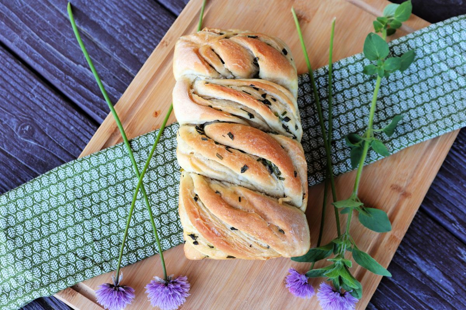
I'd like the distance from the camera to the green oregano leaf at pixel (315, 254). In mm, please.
about 465 mm

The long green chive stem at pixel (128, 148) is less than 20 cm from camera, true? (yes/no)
no

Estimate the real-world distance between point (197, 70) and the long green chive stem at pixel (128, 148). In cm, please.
about 10.3 cm

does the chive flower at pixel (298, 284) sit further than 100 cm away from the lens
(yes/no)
no

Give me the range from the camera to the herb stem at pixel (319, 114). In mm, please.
about 489 mm

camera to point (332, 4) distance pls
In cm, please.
about 52.4 cm

